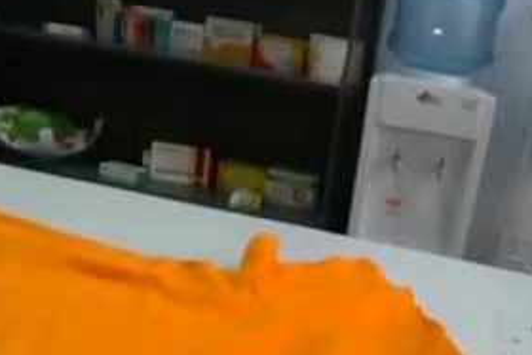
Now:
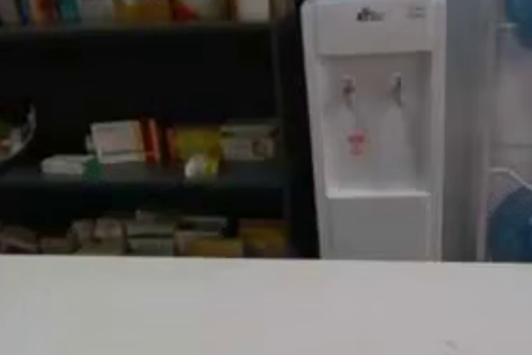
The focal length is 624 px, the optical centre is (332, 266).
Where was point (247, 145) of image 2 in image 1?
[289, 191]
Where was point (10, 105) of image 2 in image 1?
[82, 109]
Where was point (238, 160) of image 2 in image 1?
[277, 202]
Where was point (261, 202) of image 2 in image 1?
hidden
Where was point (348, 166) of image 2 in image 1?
[382, 223]
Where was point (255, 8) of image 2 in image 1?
[328, 72]
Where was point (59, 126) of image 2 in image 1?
[119, 138]
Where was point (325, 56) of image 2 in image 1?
[383, 124]
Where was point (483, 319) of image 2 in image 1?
[521, 305]
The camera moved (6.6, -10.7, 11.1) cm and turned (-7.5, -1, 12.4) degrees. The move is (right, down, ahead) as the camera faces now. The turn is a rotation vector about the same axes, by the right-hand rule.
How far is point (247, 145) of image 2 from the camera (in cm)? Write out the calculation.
In image 1: (289, 191)
Lens distortion: small
With the camera's turn undone = (289, 191) rotated by (7.5, 1, -12.4) degrees = (275, 117)
Disparity in x = 275 - 247 = 28 px
Pixels from centre = 275 - 332 = -57 px
Depth = (focal length * move right - pixels from centre * move ahead) / disparity = (624 * 6.6 - (-57) * 11.1) / 28 = (4118.4 - (-632.7)) / 28 = 4751.1 / 28 = 169.7 cm
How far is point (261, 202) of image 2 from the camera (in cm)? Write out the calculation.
In image 1: hidden, so can't triangulate
Depth: about 188.1 cm
